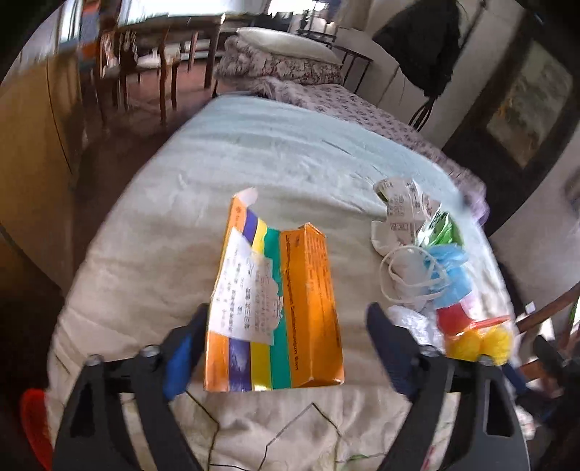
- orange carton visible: yes
